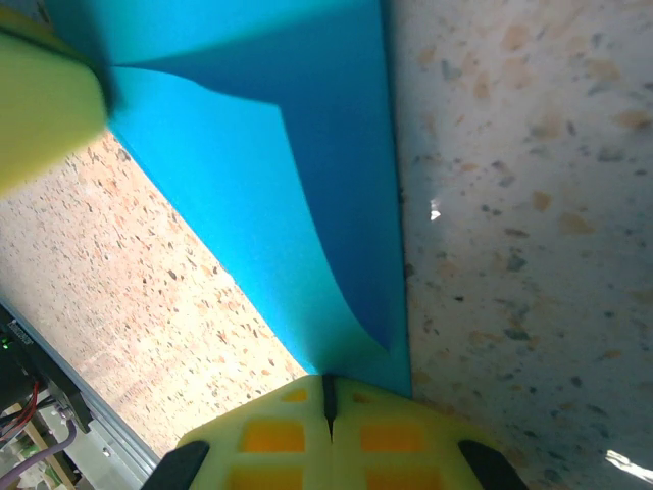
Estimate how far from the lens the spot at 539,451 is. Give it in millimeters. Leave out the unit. 65
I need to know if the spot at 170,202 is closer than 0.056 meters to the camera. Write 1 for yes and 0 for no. 0
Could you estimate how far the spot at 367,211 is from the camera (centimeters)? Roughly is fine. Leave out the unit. 6
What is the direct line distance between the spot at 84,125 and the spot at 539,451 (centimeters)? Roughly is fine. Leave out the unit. 11
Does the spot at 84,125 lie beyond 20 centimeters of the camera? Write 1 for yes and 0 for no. 0
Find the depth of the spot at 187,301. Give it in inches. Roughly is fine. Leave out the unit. 5
